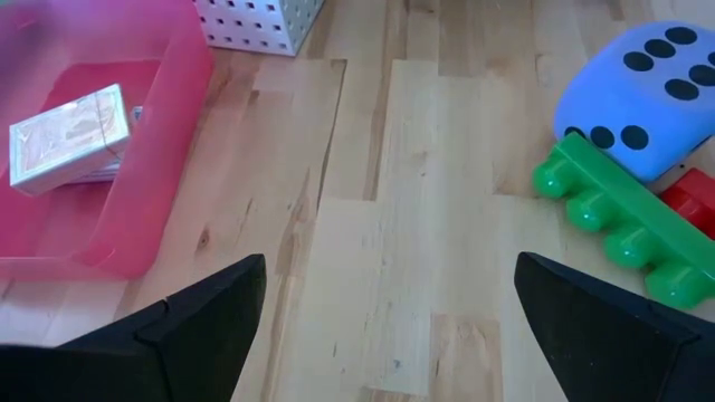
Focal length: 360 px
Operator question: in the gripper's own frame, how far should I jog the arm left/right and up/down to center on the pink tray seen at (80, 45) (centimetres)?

left: 29.8, up: 8.4

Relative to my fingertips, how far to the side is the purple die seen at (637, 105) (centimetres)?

right: 15.4

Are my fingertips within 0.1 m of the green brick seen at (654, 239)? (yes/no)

no

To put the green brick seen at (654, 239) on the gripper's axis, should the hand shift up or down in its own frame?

down

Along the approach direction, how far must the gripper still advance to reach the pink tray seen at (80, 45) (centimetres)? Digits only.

30.3

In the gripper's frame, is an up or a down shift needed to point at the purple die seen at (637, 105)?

up

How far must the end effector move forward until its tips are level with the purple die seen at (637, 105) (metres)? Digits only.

0.124

